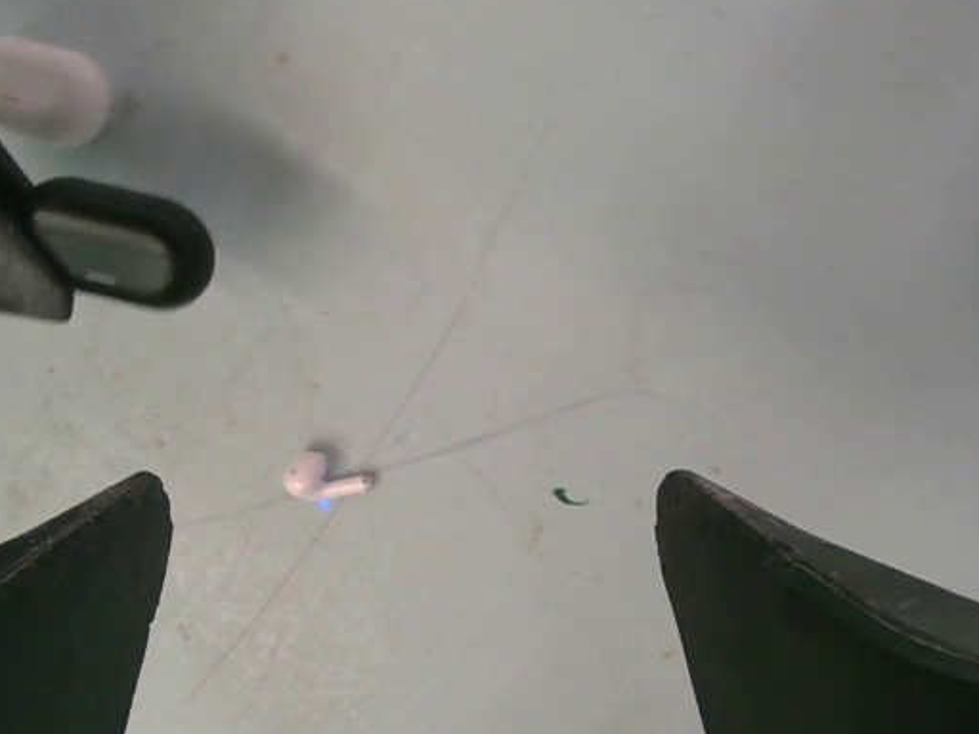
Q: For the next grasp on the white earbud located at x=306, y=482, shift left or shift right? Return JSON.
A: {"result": "left"}
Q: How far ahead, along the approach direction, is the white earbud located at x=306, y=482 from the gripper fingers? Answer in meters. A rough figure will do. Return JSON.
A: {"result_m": 0.08}
